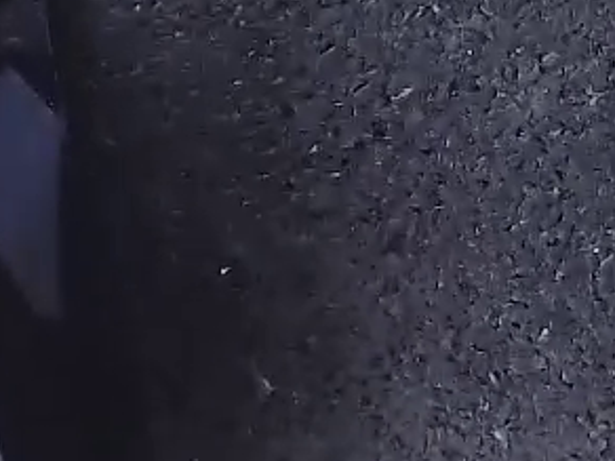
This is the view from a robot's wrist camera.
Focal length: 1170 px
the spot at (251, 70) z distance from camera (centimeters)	10.7
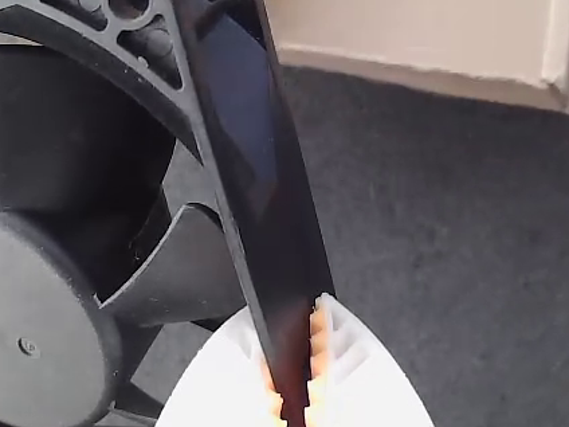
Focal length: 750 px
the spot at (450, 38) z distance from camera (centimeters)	25.5
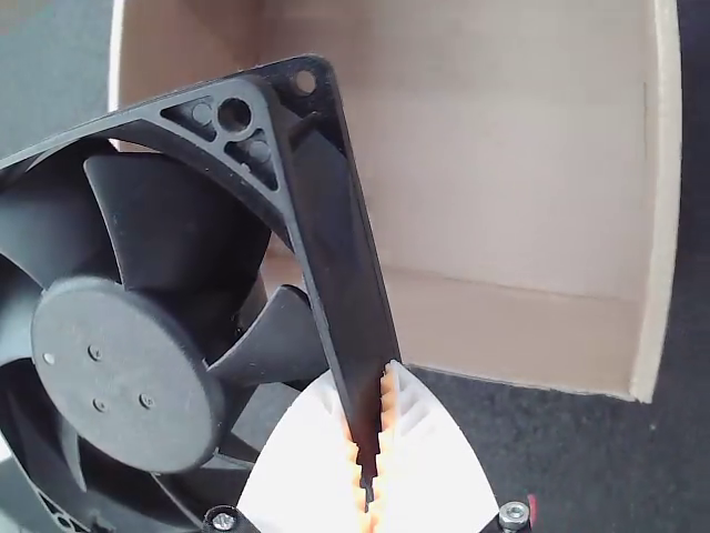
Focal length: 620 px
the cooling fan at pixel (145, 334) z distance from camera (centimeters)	12.7
